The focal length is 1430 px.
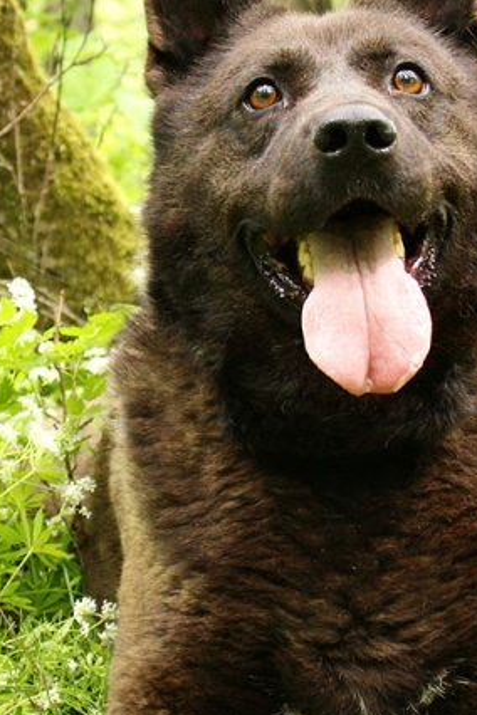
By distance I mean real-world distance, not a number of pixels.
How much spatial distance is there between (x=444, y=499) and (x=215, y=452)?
1.77 feet

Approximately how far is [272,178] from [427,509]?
0.80 metres

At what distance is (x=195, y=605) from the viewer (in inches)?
121

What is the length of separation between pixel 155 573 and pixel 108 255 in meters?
2.38

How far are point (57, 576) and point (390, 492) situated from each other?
1220 millimetres

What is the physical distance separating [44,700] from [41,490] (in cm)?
75

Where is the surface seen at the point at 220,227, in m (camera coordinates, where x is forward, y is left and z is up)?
(3.30, 0.04, 0.30)

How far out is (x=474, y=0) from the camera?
3.69 metres

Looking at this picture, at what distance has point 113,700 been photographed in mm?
3101

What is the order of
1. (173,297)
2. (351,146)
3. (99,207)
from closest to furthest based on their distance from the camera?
(351,146) → (173,297) → (99,207)

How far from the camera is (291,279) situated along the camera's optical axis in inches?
126

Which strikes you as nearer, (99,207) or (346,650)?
(346,650)

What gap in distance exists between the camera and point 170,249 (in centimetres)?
345

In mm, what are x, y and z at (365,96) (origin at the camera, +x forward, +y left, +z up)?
(3105, -275, 564)

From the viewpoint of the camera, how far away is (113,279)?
5.38 metres

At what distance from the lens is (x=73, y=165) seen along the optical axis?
535 centimetres

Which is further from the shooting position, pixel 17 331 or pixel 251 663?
pixel 17 331

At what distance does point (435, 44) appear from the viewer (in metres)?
3.55

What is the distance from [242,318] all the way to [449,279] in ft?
1.57

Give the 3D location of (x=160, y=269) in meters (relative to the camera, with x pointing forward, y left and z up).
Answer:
(3.49, 0.19, 0.21)

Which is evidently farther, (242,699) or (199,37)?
(199,37)

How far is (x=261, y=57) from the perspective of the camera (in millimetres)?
3435

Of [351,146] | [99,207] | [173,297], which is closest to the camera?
[351,146]
